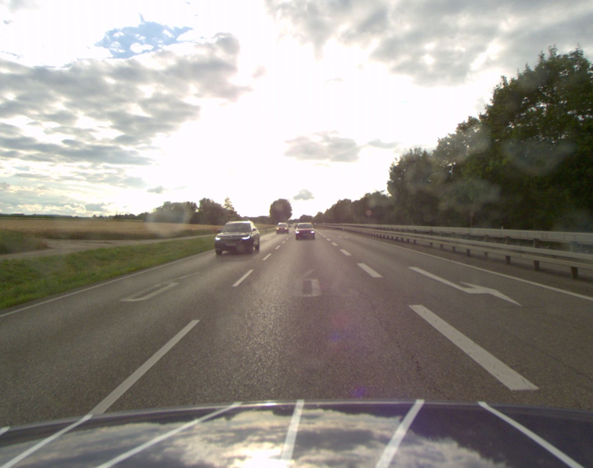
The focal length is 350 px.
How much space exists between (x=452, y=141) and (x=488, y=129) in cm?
631

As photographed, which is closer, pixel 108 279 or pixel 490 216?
pixel 108 279

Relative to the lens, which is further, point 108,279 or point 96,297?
point 108,279

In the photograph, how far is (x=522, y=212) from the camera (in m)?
30.1

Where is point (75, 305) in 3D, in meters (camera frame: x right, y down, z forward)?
(-4.75, 1.52, 7.77)

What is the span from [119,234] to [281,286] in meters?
27.8

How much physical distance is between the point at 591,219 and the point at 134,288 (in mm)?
25998

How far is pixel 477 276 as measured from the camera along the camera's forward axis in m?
9.98

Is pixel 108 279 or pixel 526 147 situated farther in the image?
pixel 526 147

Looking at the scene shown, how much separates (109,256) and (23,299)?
1002 cm

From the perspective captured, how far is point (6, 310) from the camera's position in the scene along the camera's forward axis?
7.21m

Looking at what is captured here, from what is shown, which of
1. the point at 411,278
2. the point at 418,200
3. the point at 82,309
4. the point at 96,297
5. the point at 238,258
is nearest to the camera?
the point at 82,309

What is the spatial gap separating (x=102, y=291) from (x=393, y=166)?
53.6 m

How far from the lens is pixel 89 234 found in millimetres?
30460

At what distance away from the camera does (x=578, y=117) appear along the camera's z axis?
22.2 meters

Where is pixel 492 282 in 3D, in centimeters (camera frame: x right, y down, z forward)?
(509, 124, 909)

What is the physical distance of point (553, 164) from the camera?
21676mm

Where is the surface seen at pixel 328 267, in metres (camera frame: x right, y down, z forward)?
(1.13, 1.15, 12.25)

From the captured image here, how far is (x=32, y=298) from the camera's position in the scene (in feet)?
28.4

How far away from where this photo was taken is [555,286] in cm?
781

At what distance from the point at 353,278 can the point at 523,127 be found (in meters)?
21.6

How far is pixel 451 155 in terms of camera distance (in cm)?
3837

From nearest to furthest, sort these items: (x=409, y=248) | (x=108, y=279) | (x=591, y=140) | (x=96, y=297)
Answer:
1. (x=96, y=297)
2. (x=108, y=279)
3. (x=409, y=248)
4. (x=591, y=140)
